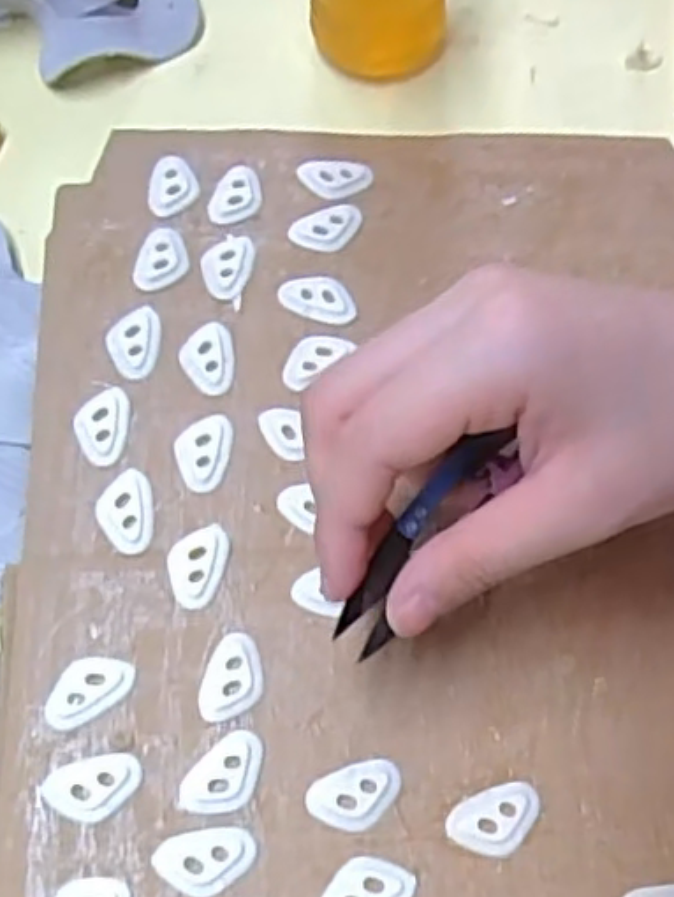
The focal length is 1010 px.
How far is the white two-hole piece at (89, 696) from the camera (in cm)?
27.7
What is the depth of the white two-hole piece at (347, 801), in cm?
27.0
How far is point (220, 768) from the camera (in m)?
0.269
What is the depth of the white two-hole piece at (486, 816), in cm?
27.0
